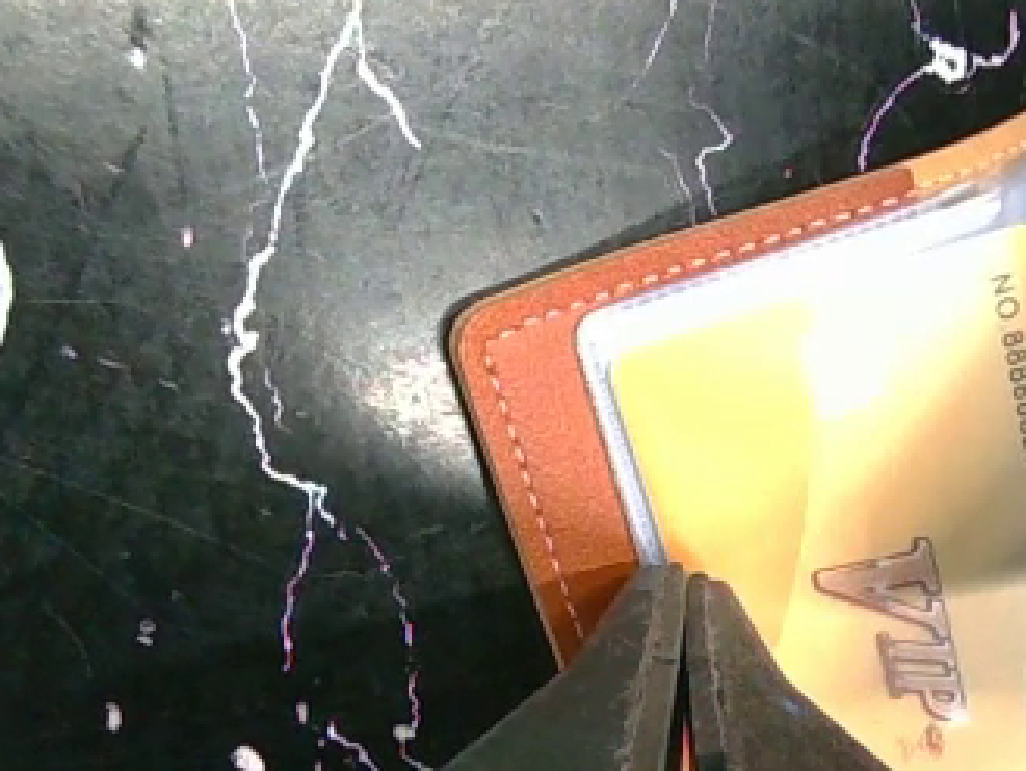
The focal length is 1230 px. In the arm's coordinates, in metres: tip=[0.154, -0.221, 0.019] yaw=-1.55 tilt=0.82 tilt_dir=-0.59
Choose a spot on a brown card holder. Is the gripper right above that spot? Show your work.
Brown card holder: pixel (516, 360)
Going straight down, the gripper lands at: (656, 590)
Error right in the image: about -0.020 m
Error up in the image: about 0.031 m
Image right, in the arm's axes = (cos(yaw), sin(yaw)) = (cos(-1.55), sin(-1.55)) = (0.021, -1.000)
Image up, in the arm's axes = (-sin(yaw), cos(yaw)) = (1.000, 0.021)
Move = error right * image right + error up * image up = -0.020 * (0.021, -1.000) + 0.031 * (1.000, 0.021) = (0.031, 0.021) m
Target = tip + move = (0.154, -0.221) + (0.031, 0.021) = (0.185, -0.200) m
Distance to move = sqrt(0.031^2 + 0.021^2) = 0.037 m
Lined up (within 0.02 m)? 0.037 >= 0.02, so no
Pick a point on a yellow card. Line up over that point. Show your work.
Yellow card: pixel (862, 447)
Going straight down, the gripper lands at: (656, 590)
Error right in the image: about 0.019 m
Error up in the image: about 0.020 m
Image right, in the arm's axes = (cos(yaw), sin(yaw)) = (cos(-1.55), sin(-1.55)) = (0.021, -1.000)
Image up, in the arm's axes = (-sin(yaw), cos(yaw)) = (1.000, 0.021)
Move = error right * image right + error up * image up = 0.019 * (0.021, -1.000) + 0.020 * (1.000, 0.021) = (0.020, -0.019) m
Target = tip + move = (0.154, -0.221) + (0.020, -0.019) = (0.174, -0.240) m
Distance to move = sqrt(0.020^2 + (-0.019)^2) = 0.028 m
Lined up before moving (within 0.02 m)? 0.028 >= 0.02, so no
